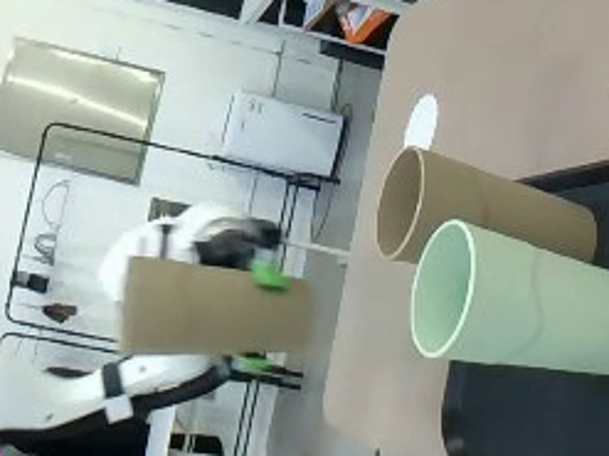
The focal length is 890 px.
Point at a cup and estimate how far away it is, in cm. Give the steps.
Location: (496, 301)
Edges: (533, 364), (547, 252)
Apparent size = sqrt((547 - 533)**2 + (364 - 252)**2) = 113 px
Real size ~ 7.0 cm
Depth = focal length * real size / apparent size = 890 * 7.0 / 113 = 55.1 cm
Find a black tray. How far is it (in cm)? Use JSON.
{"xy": [555, 437], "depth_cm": 66.6}
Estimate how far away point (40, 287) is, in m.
4.16
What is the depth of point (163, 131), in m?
4.45
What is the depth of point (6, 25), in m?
4.31
